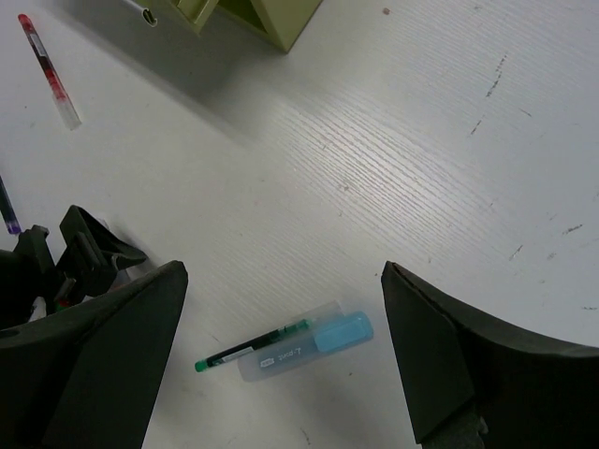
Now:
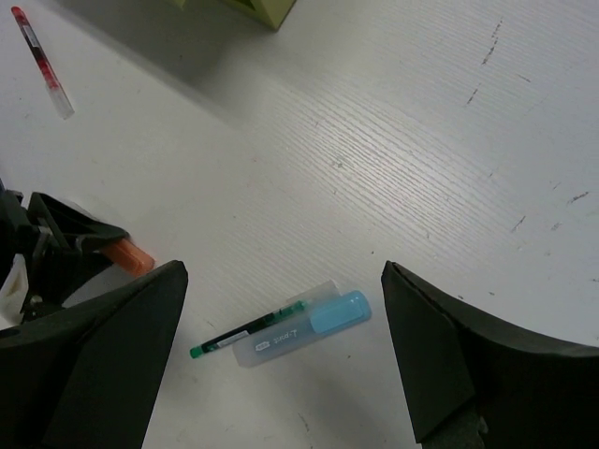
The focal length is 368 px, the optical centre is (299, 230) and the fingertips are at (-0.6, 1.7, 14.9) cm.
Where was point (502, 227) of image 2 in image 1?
[500, 255]
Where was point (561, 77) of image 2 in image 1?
[560, 113]
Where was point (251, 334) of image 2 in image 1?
[256, 350]
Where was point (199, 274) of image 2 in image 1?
[206, 290]
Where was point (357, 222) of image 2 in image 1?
[362, 244]
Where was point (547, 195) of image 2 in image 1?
[543, 225]
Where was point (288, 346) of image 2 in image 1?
[292, 363]
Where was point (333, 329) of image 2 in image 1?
[337, 348]
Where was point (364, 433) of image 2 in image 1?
[364, 446]
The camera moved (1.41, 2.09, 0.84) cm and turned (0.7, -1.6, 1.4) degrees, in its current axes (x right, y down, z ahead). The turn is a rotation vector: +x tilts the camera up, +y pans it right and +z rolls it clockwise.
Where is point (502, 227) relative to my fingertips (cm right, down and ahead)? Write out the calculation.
In image 1: (500, 255)
Lens distortion: small
With the camera's turn undone = (500, 255) rotated by (-0.7, 1.6, -1.4) degrees = (514, 255)
Parallax in y = 255 − 227 = 28 px
Pixels from centre = 255 − 230 = 25 px
Depth = (focal length × move down − pixels from centre × move ahead) ÷ parallax = (368 × 2.09 − 25 × 0.84) ÷ 28 = (769.12 − 21) ÷ 28 = 748.12 ÷ 28 = 26.7 cm
Right of the camera = (x − centre x) × depth ÷ focal length = (502 − 299) × 26.7 ÷ 368 = 14.7 cm
Down from the camera = (y − centre y) × depth ÷ focal length = (227 − 230) × 26.7 ÷ 368 = -0.2 cm
From the fingertips = (right, down, depth) − fingertips = (14.7, -0.2, 26.7) − (-0.6, 1.7, 14.9) = (15.3, -1.9, 11.8) cm
If I closed now, would that point be between the fingertips? no
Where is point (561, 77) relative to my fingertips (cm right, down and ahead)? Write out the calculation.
In image 1: (560, 113)
Lens distortion: small
With the camera's turn undone = (560, 113) rotated by (-0.7, 1.6, -1.4) degrees = (572, 109)
Parallax in y = 109 − 77 = 32 px
Pixels from centre = 109 − 230 = -121 px
Depth = (focal length × move down − pixels from centre × move ahead) ÷ parallax = (368 × 2.09 − (-121) × 0.84) ÷ 32 = (769.12 − (-101.64)) ÷ 32 = 870.76 ÷ 32 = 27.2 cm
Right of the camera ≈ 19.6 cm
Down from the camera ≈ -11.5 cm
From the fingertips = (right, down, depth) − fingertips = (19.6, -11.5, 27.2) − (-0.6, 1.7, 14.9) = (20.2, -13.2, 12.3) cm
If I closed now, would that point be between the fingertips? no
